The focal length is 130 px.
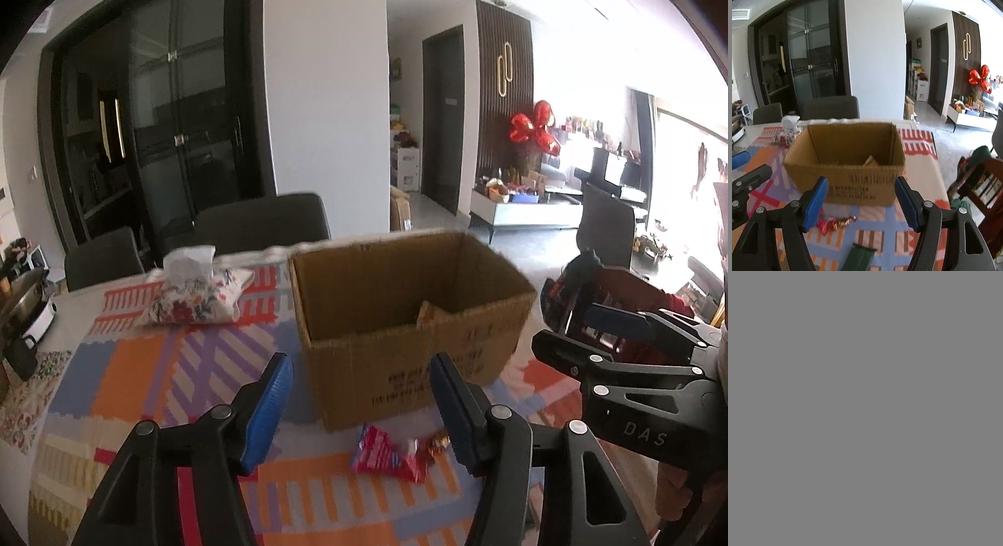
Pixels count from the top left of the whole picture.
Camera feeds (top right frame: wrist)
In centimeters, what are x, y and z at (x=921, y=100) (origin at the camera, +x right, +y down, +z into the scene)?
(151.0, -98.8, 331.1)

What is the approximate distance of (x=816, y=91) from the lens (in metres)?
1.487

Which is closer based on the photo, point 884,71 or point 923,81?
point 884,71

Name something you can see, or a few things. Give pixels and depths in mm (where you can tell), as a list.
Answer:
- tabletop (880,225): 235 mm
- glass doors (809,62)

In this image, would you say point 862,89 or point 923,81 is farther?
point 923,81

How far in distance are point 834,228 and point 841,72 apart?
4.780ft

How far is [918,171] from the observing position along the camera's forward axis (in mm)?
368

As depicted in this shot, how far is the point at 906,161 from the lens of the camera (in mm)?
408

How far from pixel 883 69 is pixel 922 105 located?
7.338 ft

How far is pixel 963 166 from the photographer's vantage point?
43.0 cm

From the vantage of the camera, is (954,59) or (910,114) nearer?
(910,114)

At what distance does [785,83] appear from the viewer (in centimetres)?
266.4

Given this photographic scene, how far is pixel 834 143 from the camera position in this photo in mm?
348

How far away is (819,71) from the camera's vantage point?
134.0cm

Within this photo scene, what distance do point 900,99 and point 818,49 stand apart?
1134 millimetres

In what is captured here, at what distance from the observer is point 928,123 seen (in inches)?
86.90

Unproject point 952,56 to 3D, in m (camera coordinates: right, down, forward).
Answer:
(1.558, -1.451, 1.617)

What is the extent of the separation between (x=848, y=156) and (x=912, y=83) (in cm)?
388.0
